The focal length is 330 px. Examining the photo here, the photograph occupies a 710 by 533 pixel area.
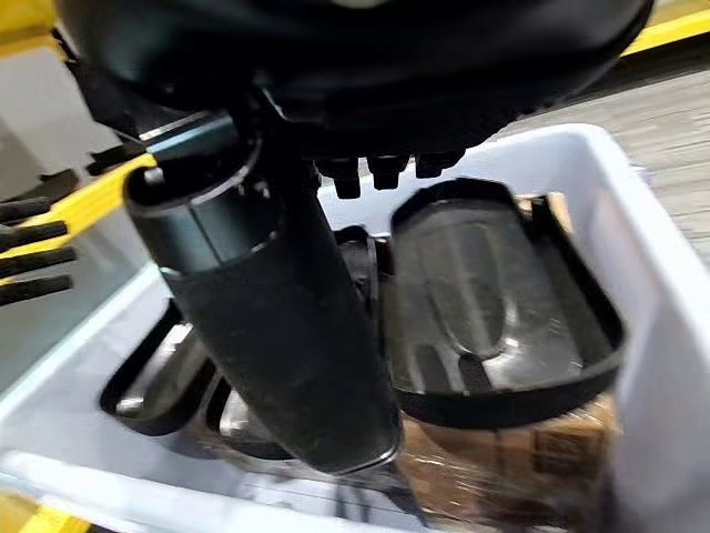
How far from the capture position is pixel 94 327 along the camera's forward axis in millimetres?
337

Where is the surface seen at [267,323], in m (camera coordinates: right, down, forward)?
(-0.017, 0.009, 0.064)

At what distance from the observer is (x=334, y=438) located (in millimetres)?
80

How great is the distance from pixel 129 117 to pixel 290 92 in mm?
25

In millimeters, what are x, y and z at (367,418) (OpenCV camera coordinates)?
(3, 34, 80)

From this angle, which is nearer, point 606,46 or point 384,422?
point 606,46

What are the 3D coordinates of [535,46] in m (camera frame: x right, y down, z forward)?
(0.024, -0.031, 0.045)

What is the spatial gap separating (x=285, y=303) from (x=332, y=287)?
11mm

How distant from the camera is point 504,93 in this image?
0.168 ft

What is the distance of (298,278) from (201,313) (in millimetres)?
19

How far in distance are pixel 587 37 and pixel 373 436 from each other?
0.087 metres

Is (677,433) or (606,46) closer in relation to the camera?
(606,46)

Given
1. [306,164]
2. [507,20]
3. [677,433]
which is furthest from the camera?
[677,433]

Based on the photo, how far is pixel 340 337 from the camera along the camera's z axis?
71 mm

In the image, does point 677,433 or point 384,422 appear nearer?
point 384,422

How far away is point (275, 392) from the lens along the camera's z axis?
0.233 ft

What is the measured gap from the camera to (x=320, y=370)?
7.1 centimetres

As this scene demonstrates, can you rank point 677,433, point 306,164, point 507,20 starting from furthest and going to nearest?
point 677,433 → point 306,164 → point 507,20

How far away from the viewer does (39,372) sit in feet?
0.979

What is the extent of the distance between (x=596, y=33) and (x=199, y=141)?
2.33 inches

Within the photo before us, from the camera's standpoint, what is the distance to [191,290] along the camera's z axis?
0.195 ft

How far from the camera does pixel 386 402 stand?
0.084m
